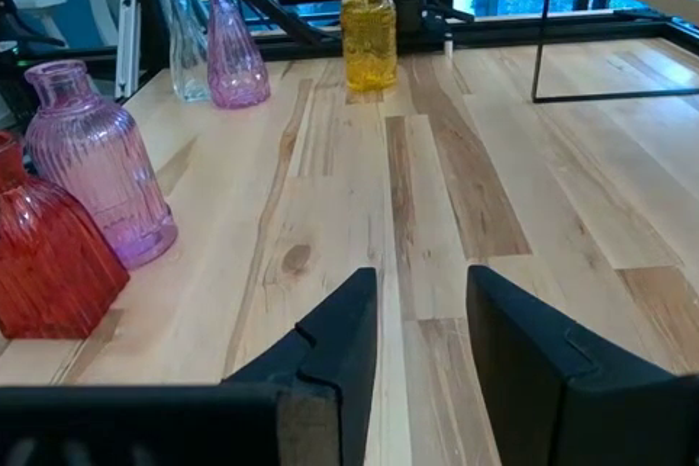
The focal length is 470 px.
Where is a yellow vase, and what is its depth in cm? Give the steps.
Position in the image: (367, 7)
Edge pixels: (342, 29), (395, 29)
Apparent size = 395 − 342 = 53 px
Physical size ≈ 5.9 cm
Depth = focal length × physical size ÷ apparent size = 470 × 5.9 ÷ 53 = 52.3 cm
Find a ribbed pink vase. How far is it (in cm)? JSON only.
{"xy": [84, 141], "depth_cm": 27.1}
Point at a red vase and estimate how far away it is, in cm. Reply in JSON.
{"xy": [48, 275], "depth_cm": 24.9}
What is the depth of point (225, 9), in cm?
50.4
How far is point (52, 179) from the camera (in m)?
0.275
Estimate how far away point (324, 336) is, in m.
0.072
